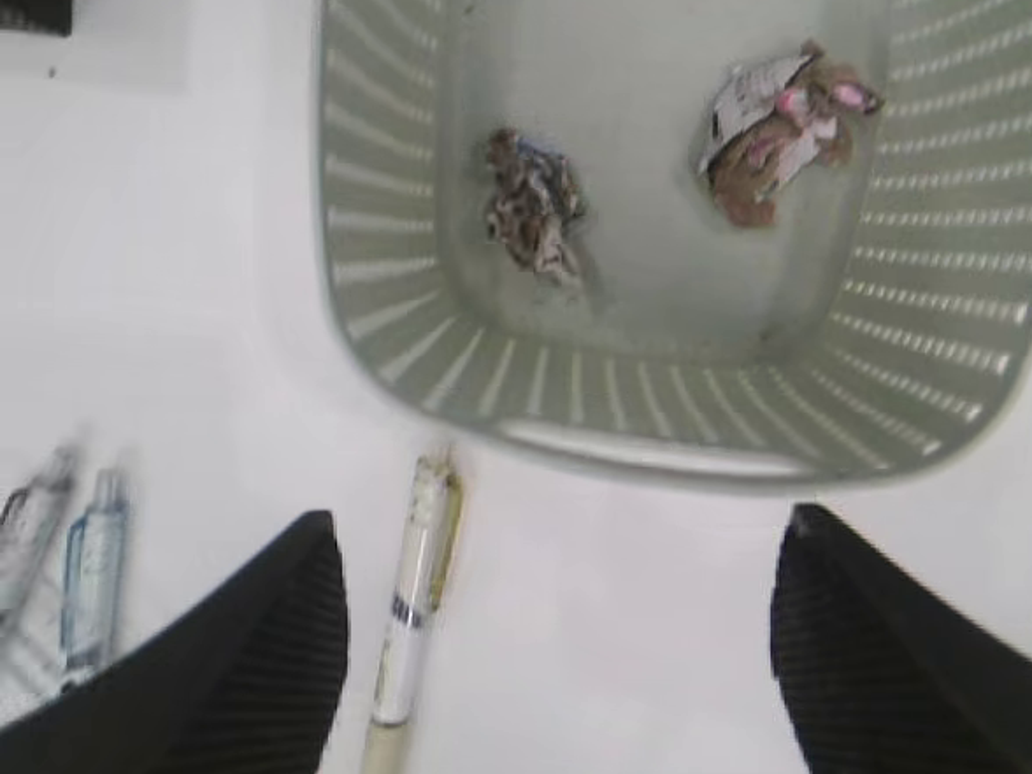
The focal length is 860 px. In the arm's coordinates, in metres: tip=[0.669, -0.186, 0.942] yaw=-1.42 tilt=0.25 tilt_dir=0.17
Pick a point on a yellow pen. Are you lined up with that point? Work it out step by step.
Yellow pen: pixel (406, 623)
Where the gripper would land: (552, 400)
Gap right in the image ≈ -0.045 m
Gap up in the image ≈ -0.080 m
Image right, in the arm's axes = (cos(yaw), sin(yaw)) = (cos(-1.42), sin(-1.42)) = (0.150, -0.989)
Image up, in the arm's axes = (-sin(yaw), cos(yaw)) = (0.989, 0.150)
Move = gap right × image right + gap up × image up = -0.045 × (0.150, -0.989) + (-0.080) × (0.989, 0.150) = (-0.086, 0.033) m
Target = tip + move = (0.669, -0.186) + (-0.086, 0.033) = (0.583, -0.153) m
Length of the move = √((-0.086)² + 0.033²) = 0.092 m
Lined up (within 0.02 m)? 0.092 ≥ 0.02, so no
